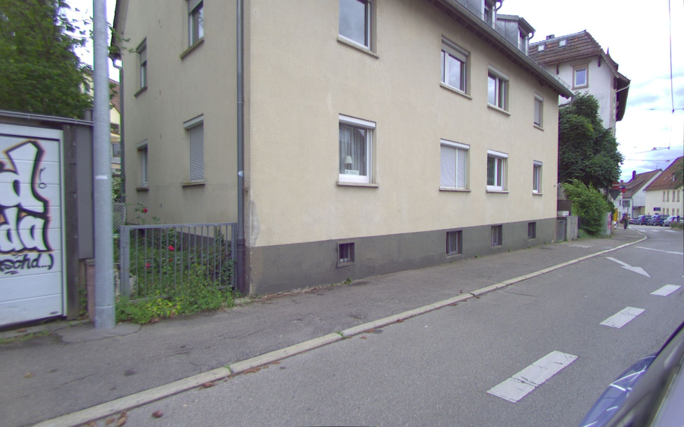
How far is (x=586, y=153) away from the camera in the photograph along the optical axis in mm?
23263

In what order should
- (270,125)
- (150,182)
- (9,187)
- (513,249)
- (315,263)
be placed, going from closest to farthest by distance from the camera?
(9,187) < (270,125) < (315,263) < (150,182) < (513,249)

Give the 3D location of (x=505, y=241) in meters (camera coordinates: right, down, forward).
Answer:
(6.21, 1.15, 13.07)

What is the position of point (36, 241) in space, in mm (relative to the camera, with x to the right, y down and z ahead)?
(-3630, 367, 4262)

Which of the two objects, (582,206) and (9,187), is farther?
(582,206)

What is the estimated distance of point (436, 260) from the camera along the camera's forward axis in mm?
9875

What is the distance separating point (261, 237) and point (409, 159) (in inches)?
180

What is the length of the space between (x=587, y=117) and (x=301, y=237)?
2406cm

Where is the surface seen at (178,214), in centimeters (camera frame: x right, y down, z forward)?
(-383, 11, 851)

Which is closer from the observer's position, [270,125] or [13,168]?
[13,168]

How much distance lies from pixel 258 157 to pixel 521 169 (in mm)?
11811

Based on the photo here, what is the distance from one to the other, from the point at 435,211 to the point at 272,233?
5270 mm

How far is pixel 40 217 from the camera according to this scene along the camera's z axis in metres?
4.27

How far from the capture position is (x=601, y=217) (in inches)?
852

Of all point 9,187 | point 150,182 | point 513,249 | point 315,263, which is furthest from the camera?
point 513,249

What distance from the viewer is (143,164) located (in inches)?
440

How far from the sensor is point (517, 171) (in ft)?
45.1

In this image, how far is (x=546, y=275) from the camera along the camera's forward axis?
8826mm

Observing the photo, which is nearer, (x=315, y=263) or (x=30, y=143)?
(x=30, y=143)

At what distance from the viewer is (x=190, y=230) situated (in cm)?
779

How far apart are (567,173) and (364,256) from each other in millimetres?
22565

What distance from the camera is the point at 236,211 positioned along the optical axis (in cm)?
629

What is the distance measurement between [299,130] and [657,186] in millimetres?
88320
